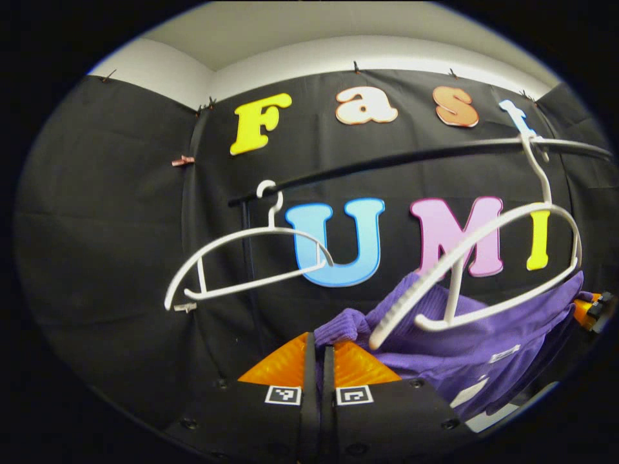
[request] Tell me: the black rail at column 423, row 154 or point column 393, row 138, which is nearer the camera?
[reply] The black rail at column 423, row 154
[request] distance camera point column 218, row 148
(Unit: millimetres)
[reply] 798mm
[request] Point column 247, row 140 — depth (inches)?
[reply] 30.0in
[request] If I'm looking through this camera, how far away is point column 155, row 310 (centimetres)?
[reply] 59.5cm
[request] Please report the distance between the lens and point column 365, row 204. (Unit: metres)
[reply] 0.647m
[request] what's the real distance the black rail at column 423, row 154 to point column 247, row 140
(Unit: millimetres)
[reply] 768mm
